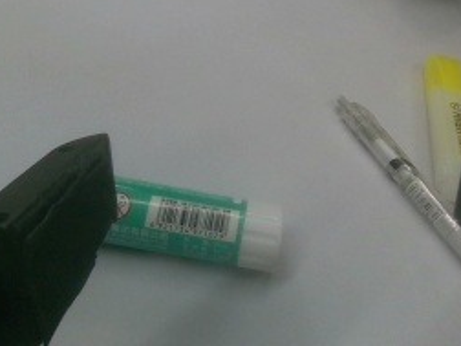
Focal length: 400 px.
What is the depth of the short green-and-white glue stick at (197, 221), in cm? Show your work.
Physical size ≈ 2.3 cm
Edge pixels: (191, 258), (202, 193)
Size in pixels = sqrt((202 - 191)^2 + (258 - 193)^2) = 66 px
Distance from the camera = focal length * physical size / size in pixels = 400 * 2.3 / 66 = 13.9 cm
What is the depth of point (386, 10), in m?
0.339
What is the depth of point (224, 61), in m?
0.257
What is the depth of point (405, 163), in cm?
19.4
